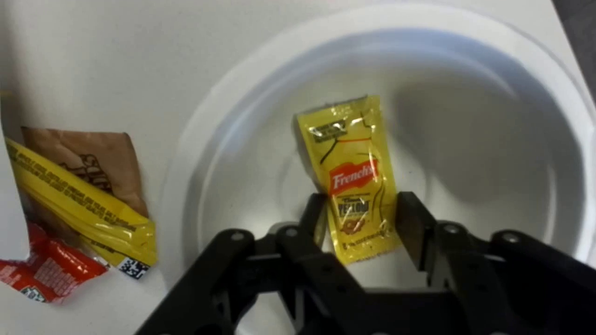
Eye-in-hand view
**Question:** From where this photo was taken, how far away is the white bowl seen at column 212, row 117? Give it in inches.
**Answer:** 6.1 inches

**Question:** Estimate the distance between the camera and the spot at pixel column 471, row 29. Give it in inches.
**Answer:** 6.0 inches

**Question:** Distance between the white bowl seen at column 212, row 117 and the spot at pixel column 7, row 130 please
Give it in inches.
**Answer:** 3.2 inches

**Question:** camera to the spot at pixel column 339, row 262 distance pls
Give it in inches.
**Answer:** 3.9 inches

